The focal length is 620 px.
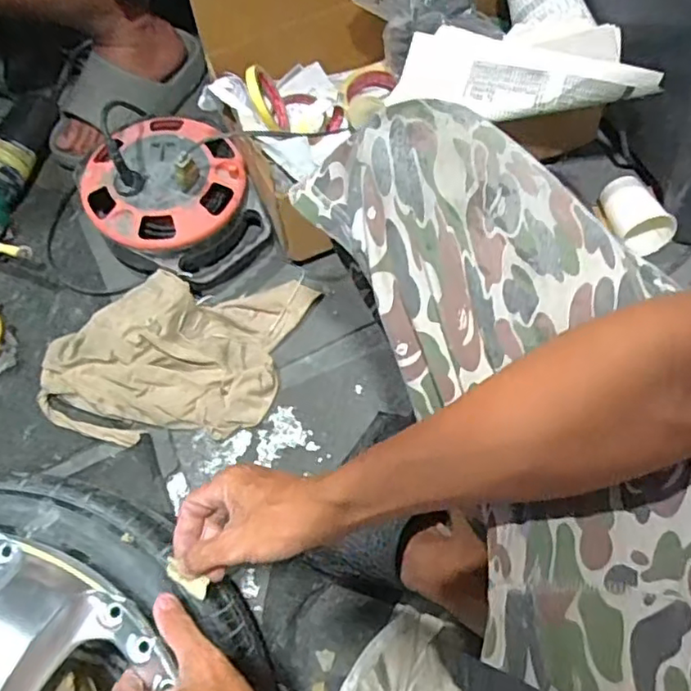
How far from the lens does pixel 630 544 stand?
342mm

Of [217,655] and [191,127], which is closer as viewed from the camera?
[217,655]

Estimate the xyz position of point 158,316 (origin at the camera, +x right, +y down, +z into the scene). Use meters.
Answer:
(-0.221, -0.034, 0.731)

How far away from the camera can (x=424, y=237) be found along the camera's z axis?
39.4 cm

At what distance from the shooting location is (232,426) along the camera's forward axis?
0.719 m

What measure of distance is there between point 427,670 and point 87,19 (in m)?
0.864

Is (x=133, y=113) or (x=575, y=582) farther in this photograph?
(x=133, y=113)

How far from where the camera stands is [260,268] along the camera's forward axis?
834mm

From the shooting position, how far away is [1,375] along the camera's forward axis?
77.3 cm

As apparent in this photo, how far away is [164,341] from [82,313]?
0.155m

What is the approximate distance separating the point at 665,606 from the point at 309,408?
47.2 cm

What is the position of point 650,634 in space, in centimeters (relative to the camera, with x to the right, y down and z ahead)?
(15.6, 14.8, 31.7)

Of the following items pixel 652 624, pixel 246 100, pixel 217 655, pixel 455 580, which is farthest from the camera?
pixel 246 100

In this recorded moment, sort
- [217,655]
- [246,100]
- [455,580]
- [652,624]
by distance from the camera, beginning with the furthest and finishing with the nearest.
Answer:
[246,100] > [455,580] > [217,655] > [652,624]

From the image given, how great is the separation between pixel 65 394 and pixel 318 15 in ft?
1.913

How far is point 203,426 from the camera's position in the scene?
2.358 ft

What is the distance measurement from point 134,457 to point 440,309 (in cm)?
46.4

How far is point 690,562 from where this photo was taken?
1.031 ft

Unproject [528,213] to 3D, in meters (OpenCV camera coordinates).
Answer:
(0.113, -0.082, 0.381)

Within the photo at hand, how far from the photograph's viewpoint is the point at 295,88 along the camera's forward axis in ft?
2.839

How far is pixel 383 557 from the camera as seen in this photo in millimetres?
606

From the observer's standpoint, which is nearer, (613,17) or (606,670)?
(606,670)

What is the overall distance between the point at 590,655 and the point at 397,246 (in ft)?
0.851
